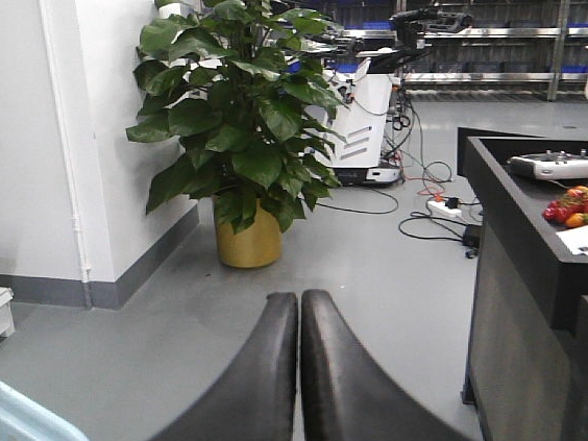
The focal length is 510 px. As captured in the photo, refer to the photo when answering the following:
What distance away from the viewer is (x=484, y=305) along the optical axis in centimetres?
128.6

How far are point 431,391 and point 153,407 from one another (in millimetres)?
802

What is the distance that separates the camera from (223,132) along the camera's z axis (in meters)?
1.908

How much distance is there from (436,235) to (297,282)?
0.886m

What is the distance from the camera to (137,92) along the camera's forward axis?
79.05 inches

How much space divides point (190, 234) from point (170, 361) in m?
1.097

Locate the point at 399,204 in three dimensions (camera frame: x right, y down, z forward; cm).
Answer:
(64.4, -9.5, 312.2)

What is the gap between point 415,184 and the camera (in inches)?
137.74

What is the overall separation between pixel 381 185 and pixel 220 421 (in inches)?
135.14

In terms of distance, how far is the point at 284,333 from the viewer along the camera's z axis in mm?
95

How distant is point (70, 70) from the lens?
5.496 ft

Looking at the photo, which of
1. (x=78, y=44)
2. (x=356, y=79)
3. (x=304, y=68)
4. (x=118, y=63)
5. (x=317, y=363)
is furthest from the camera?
(x=356, y=79)

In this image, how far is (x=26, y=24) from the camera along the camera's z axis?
5.377 ft

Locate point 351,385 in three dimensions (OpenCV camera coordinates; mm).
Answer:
(9, 25, 79)

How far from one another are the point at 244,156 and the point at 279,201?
0.891ft

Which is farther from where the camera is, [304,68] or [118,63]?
[304,68]

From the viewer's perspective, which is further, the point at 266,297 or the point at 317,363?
the point at 266,297

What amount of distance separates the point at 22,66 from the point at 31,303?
3.047ft

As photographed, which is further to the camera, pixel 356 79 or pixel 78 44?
pixel 356 79

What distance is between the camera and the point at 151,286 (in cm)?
218.2

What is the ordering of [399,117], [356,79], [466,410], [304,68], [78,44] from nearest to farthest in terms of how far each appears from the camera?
[466,410] < [78,44] < [304,68] < [356,79] < [399,117]

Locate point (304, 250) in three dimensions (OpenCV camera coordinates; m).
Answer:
(0.054, 0.147, 2.500)

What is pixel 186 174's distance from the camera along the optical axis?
2045mm
